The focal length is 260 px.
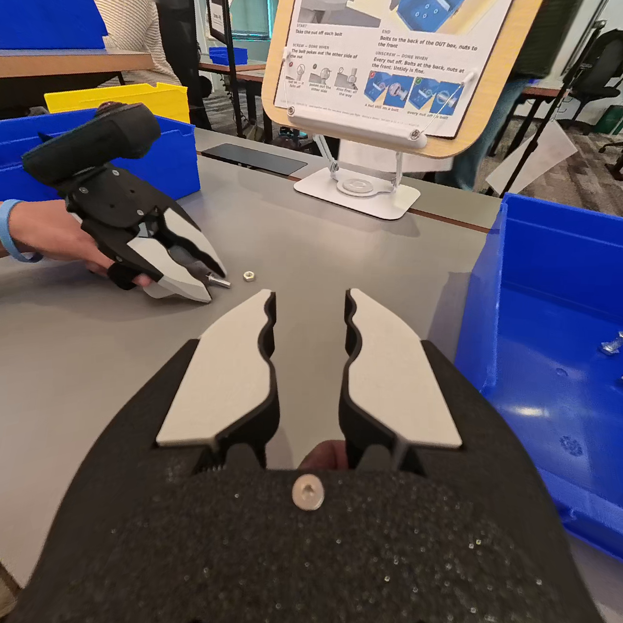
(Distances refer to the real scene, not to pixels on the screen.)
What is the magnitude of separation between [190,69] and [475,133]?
1547 millimetres

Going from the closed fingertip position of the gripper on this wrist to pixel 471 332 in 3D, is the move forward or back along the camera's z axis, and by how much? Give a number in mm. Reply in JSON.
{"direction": "forward", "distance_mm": 76}

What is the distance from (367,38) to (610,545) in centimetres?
54.6

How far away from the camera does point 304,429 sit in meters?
0.208

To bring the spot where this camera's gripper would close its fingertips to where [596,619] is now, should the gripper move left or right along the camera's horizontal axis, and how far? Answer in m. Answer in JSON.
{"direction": "right", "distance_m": 0.043}

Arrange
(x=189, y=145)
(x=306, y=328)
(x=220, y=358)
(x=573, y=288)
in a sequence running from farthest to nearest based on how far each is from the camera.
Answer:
(x=189, y=145) → (x=573, y=288) → (x=306, y=328) → (x=220, y=358)

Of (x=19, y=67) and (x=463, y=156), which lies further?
(x=463, y=156)

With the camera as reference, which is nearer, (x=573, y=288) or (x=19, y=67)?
(x=573, y=288)

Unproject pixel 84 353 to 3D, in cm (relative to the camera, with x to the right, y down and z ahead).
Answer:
(-21.2, 3.9, 24.4)

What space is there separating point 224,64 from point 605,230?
310.0 centimetres

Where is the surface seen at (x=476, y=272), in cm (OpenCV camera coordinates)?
(19.6, -4.6, 31.0)

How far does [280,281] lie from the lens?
0.329 metres

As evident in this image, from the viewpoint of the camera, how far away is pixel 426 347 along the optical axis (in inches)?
3.56

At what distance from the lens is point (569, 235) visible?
28.8 centimetres

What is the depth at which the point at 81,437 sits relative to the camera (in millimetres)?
195

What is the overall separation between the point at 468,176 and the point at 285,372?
6.261 feet

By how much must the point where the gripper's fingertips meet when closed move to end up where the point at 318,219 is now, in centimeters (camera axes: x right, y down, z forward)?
(1.2, -14.6, 30.0)

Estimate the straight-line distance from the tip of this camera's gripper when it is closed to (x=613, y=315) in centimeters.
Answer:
39.7

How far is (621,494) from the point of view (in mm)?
186

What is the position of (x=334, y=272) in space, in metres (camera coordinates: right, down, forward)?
(0.031, -0.051, 0.347)

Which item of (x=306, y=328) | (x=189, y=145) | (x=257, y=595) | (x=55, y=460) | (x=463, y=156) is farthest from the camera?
(x=463, y=156)

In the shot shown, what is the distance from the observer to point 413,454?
61 millimetres

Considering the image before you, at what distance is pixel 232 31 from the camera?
4.782 meters

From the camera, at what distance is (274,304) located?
0.395 ft

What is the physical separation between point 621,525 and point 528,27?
0.471 metres

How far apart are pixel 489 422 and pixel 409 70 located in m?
0.453

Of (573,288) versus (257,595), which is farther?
(573,288)
